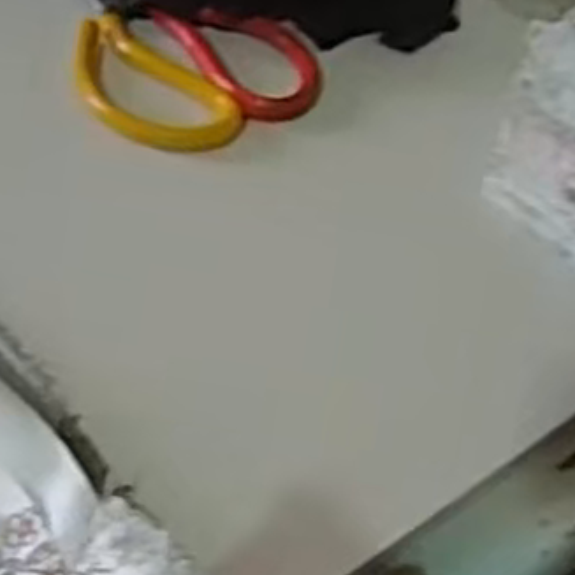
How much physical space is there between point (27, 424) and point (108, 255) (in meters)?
0.12

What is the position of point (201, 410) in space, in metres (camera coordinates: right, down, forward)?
(-0.030, 0.043, 0.443)

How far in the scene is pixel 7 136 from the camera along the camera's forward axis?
1.752ft

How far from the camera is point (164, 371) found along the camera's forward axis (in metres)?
0.45

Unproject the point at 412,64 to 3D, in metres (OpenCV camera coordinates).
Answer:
(0.059, -0.105, 0.609)

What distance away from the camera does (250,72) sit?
22.72 inches

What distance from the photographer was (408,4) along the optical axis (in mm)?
614

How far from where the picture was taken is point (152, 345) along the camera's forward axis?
464mm

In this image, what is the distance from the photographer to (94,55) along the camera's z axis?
0.58 m

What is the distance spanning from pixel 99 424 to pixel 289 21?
252mm

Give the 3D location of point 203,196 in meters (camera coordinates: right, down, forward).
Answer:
(-0.035, -0.037, 0.524)

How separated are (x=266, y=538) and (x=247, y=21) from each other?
0.934 feet

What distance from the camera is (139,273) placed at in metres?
0.49

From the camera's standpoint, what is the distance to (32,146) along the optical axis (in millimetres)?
530

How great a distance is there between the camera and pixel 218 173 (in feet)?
1.75

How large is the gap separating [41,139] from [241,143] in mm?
84
